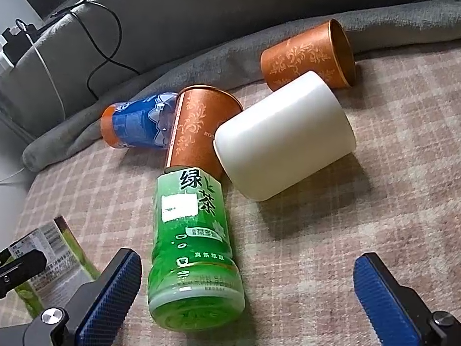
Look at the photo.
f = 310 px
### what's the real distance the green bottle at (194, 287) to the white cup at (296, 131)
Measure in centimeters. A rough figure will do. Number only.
12

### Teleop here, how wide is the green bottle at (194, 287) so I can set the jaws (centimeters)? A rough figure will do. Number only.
5

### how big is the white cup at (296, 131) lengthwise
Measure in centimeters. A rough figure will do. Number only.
9

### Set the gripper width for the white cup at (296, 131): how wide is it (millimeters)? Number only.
67

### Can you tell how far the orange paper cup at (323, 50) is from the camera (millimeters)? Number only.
254

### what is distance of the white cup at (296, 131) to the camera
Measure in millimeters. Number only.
209

